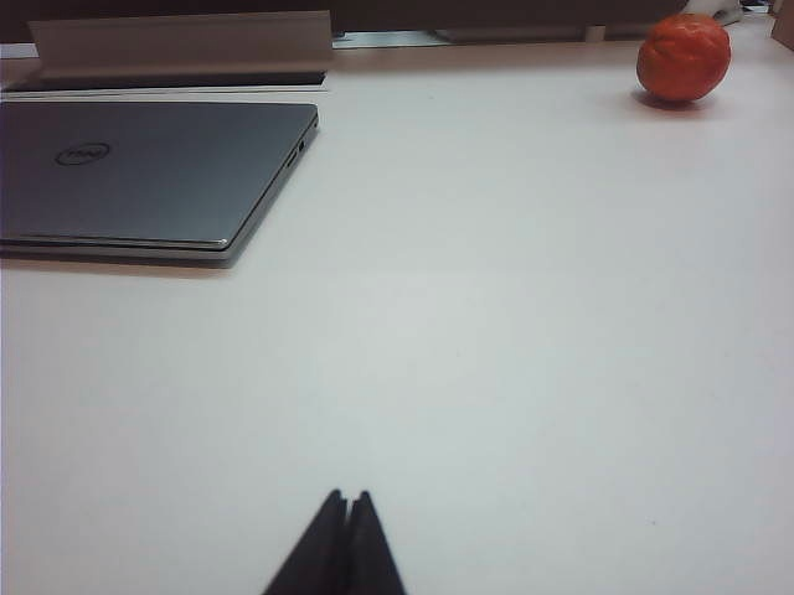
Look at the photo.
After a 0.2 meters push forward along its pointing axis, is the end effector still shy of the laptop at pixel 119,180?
yes

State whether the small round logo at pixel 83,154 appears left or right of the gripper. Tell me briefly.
The answer is left.

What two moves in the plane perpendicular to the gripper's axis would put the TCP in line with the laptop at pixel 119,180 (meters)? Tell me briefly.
The gripper should go 0.202 meters left and 0.060 meters down.

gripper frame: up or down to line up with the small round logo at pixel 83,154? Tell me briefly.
It's down in the gripper's frame.

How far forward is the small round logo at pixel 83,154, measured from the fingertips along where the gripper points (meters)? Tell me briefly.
Roughly 0.369 meters.

